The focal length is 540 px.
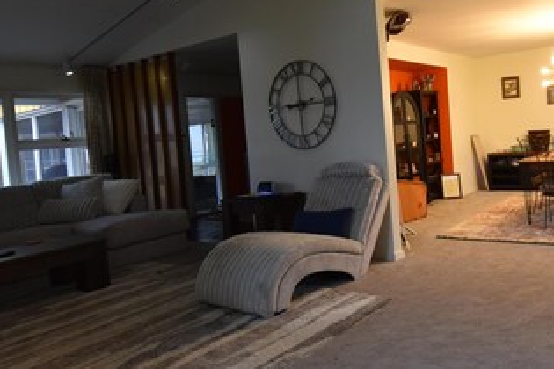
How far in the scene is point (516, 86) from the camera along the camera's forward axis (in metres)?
8.24

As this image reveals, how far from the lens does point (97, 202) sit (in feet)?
19.4

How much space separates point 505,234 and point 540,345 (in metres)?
2.60

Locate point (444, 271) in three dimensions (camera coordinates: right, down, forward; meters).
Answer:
(1.33, 0.69, 4.17)

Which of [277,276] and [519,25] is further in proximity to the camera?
[519,25]

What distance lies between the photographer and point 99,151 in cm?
745

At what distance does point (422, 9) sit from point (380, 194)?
77.3 inches

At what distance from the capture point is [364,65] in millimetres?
4684

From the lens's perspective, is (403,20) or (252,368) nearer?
(252,368)

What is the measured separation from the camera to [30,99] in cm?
726

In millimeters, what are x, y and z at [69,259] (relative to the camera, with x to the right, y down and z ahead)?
(-1572, 568, 4476)

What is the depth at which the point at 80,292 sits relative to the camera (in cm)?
470

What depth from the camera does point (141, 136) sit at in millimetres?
7134

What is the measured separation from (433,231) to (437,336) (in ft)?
9.38

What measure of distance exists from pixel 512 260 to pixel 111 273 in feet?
11.7

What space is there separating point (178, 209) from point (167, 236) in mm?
413

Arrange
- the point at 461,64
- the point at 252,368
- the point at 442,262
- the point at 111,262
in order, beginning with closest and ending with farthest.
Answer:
1. the point at 252,368
2. the point at 442,262
3. the point at 111,262
4. the point at 461,64

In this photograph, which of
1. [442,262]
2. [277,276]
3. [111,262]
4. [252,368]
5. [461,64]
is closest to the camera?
[252,368]

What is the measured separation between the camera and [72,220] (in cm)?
583

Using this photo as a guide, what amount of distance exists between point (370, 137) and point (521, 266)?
1.67 metres

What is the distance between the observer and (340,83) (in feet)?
16.0

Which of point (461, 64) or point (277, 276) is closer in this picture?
point (277, 276)

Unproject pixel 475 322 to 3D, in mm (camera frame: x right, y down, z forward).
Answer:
(1168, 806, 3063)
